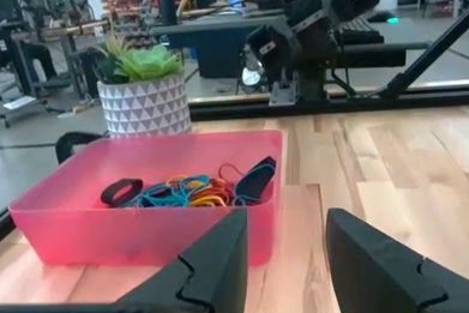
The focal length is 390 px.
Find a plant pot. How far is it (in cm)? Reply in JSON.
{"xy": [144, 104], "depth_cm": 56.4}
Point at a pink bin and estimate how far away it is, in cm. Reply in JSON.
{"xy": [79, 232], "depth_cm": 35.4}
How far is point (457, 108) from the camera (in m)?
0.674
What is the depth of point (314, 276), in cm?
33.4
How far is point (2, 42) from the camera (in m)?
3.517
